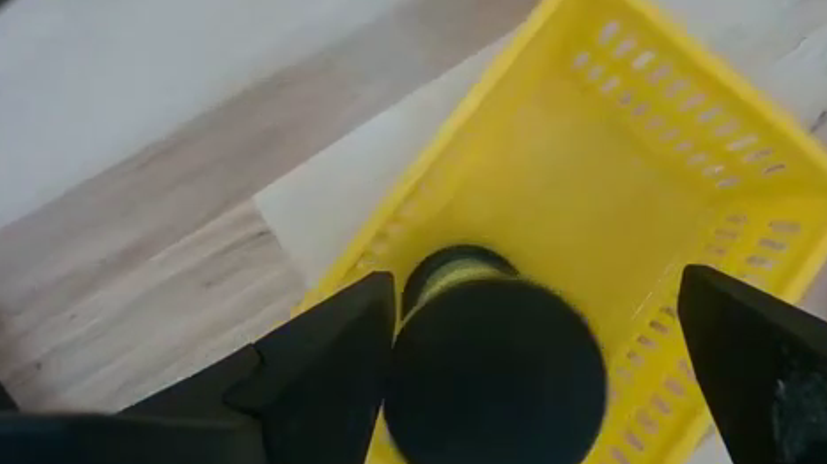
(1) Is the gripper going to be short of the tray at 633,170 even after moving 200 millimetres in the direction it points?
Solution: no
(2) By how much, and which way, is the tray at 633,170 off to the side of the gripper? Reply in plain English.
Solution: My estimate is 44 millimetres to the right.
